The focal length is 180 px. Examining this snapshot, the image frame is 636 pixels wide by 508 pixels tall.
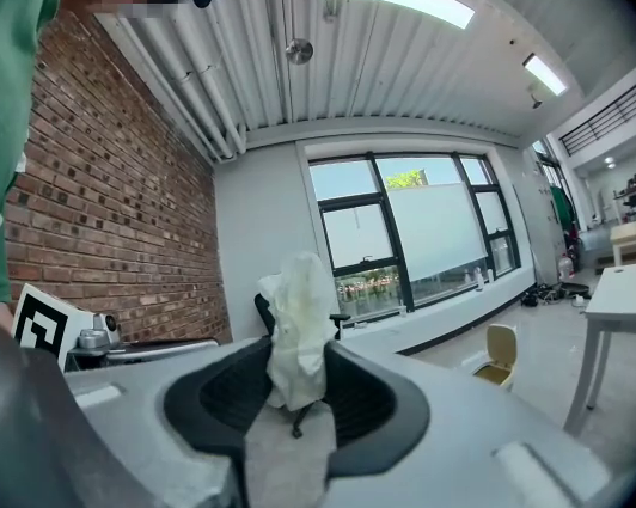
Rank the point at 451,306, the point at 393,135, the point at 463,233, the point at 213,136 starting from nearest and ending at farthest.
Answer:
the point at 213,136
the point at 451,306
the point at 393,135
the point at 463,233

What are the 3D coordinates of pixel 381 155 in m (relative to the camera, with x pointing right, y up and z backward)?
(0.948, 1.410, -2.386)

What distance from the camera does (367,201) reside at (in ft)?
7.318

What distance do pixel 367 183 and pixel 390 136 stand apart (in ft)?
2.329

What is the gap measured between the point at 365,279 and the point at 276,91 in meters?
2.302

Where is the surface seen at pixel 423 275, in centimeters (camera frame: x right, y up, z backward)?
(140.8, -28.5, -224.8)

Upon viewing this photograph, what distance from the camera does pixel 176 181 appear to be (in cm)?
109.8

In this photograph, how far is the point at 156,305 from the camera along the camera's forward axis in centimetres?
77.2

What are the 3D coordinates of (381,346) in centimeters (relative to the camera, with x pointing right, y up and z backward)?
(68.2, -95.9, -174.9)

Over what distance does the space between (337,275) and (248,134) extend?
2015 millimetres

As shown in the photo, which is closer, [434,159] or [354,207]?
[354,207]

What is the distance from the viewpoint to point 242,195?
185.1cm

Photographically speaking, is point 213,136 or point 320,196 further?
point 320,196

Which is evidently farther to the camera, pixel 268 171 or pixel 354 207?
pixel 354 207

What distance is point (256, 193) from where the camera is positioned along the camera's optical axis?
6.136 feet

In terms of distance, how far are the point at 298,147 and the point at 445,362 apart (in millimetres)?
2797

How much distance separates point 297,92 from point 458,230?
9.191ft

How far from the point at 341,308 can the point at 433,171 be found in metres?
2.518

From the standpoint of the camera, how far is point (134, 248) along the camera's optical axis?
677mm

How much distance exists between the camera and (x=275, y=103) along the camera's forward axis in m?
1.563

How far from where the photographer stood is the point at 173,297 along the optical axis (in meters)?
0.943

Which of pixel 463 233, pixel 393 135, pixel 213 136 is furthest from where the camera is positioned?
pixel 463 233

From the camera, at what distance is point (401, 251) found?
85.30 inches
